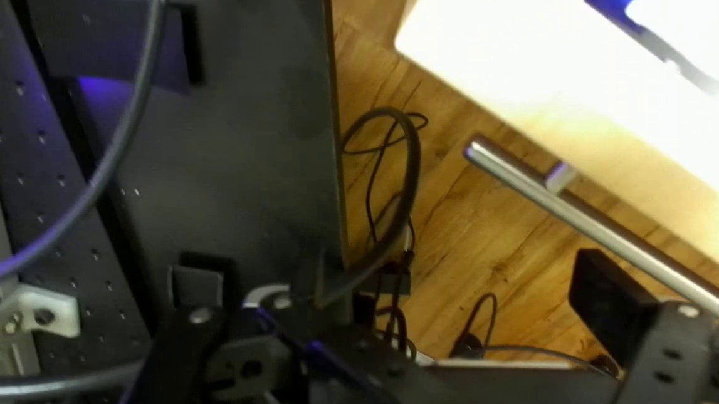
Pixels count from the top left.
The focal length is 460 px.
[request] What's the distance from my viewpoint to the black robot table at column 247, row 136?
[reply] Its depth is about 23.5 centimetres.
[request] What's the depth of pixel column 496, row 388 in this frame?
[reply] Around 8.9 centimetres.
